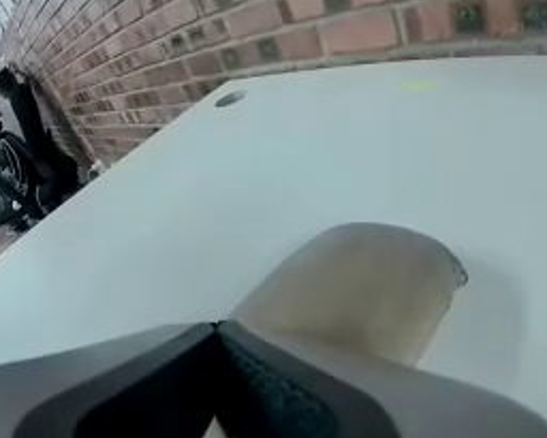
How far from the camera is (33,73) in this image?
4.732 ft

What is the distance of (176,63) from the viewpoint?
678 millimetres

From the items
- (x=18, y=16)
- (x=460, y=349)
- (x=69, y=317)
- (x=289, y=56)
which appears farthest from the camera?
(x=18, y=16)

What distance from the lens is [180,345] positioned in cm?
9.1

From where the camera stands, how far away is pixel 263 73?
0.560 m

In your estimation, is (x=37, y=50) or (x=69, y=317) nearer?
(x=69, y=317)

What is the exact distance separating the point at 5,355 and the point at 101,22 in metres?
0.880

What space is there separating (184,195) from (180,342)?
26.2 cm

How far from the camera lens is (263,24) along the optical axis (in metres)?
0.481

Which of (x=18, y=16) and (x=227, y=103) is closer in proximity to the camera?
(x=227, y=103)

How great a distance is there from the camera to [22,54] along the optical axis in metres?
1.352

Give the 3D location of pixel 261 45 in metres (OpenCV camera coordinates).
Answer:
(-0.014, -0.301, 0.515)

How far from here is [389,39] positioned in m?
0.393

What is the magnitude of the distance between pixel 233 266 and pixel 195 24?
0.542 m

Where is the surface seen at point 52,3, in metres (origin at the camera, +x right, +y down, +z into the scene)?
(-0.749, -0.734, 0.798)

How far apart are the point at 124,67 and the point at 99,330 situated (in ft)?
2.791

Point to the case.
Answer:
(366, 278)

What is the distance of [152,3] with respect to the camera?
57.3 centimetres
